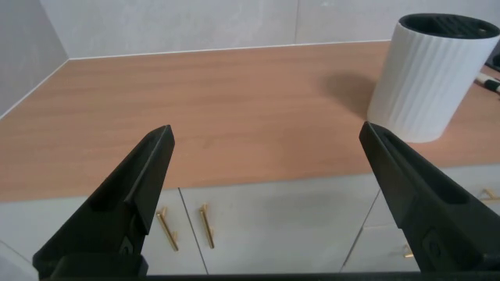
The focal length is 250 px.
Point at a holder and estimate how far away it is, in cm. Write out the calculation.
Position in the image: (426, 78)
Opposite edges: (388, 49), (466, 92)
Apparent size = sqrt((466 - 388)**2 + (92 - 49)**2) = 89 px
True size ~ 14.1 cm
Distance = focal length * true size / apparent size = 250 * 14.1 / 89 = 39.6 cm
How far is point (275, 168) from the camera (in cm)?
43.6
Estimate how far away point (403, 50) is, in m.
0.406
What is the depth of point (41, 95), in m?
0.653
